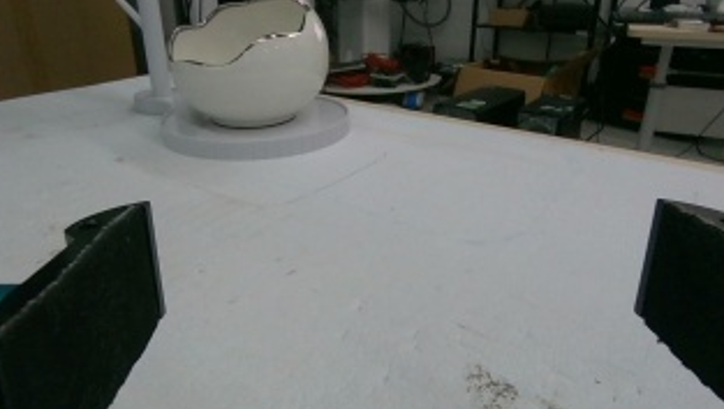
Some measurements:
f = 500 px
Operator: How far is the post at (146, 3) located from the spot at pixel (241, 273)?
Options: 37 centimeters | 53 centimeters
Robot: 37 centimeters
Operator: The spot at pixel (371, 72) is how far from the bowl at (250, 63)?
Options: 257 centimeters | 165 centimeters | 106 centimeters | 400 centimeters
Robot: 257 centimeters
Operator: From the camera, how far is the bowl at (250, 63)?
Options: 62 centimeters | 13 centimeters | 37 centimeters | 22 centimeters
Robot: 37 centimeters
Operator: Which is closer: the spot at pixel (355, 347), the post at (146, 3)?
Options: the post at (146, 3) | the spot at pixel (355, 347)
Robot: the spot at pixel (355, 347)
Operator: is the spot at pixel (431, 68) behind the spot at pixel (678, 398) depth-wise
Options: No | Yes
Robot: Yes
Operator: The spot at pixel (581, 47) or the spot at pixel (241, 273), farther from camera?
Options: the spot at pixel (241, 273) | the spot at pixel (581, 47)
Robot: the spot at pixel (581, 47)
